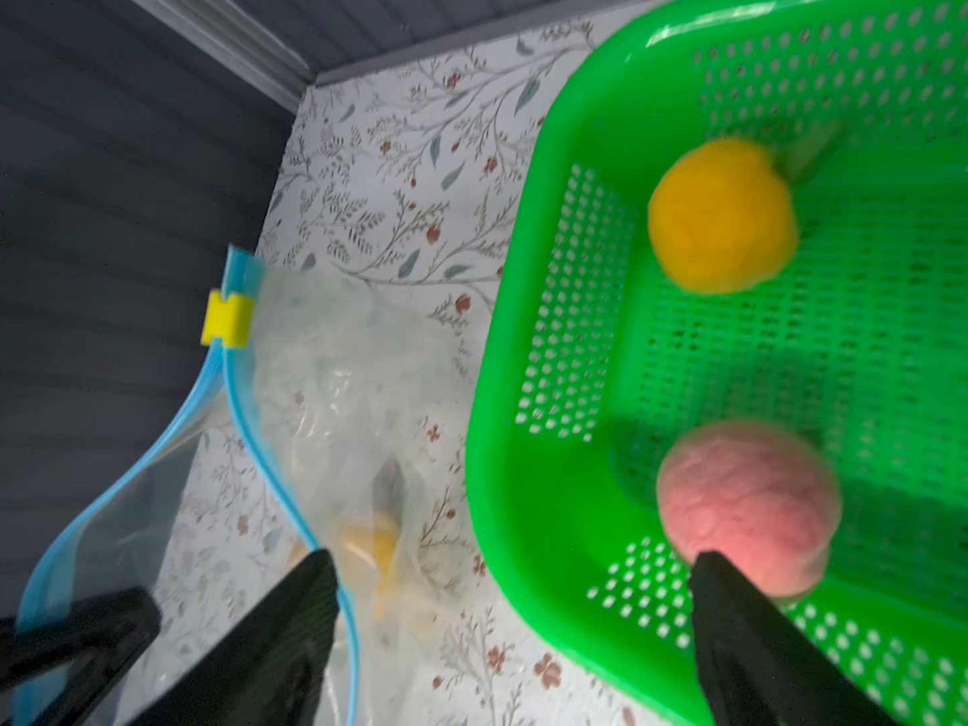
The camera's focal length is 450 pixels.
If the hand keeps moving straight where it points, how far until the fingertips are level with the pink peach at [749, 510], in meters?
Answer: approximately 0.059 meters
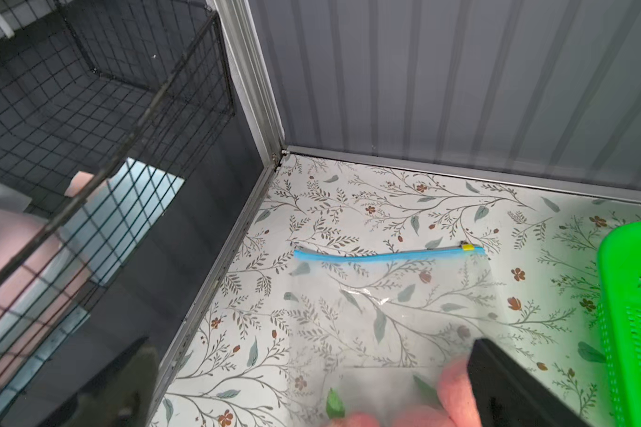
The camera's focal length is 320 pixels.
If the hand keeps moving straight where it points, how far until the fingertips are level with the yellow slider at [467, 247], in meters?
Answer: approximately 0.290 meters
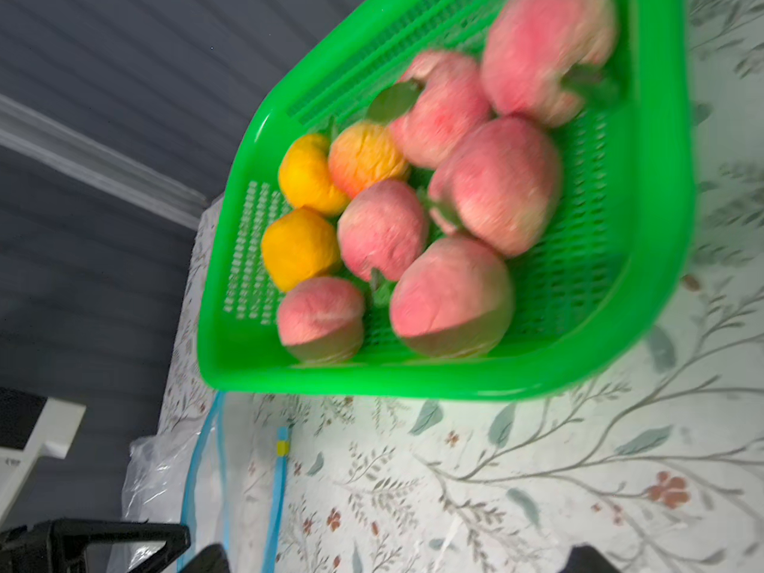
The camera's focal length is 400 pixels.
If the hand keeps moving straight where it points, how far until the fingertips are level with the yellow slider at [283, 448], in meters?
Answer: approximately 0.247 meters
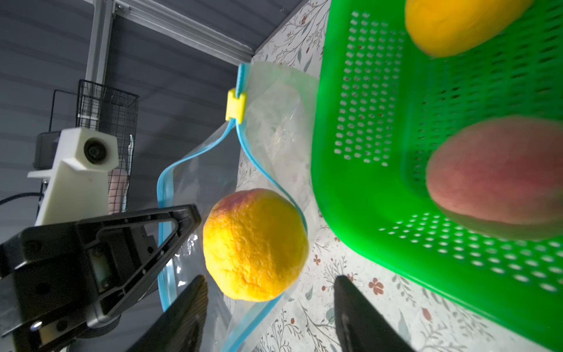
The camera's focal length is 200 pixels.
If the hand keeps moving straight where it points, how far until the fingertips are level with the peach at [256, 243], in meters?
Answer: approximately 0.026 meters
